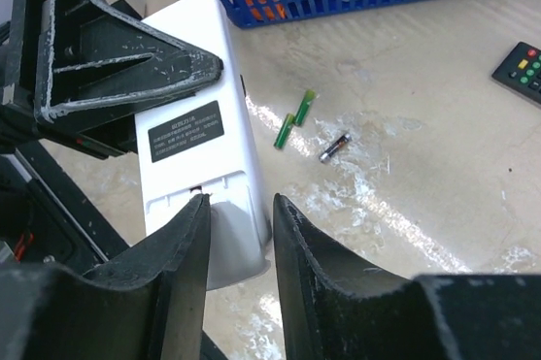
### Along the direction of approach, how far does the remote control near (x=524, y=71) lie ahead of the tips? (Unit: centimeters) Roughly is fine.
24 cm

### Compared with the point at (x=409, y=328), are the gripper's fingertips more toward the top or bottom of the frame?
Top

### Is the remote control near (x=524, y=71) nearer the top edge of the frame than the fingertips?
Yes

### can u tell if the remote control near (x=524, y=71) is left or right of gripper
Right

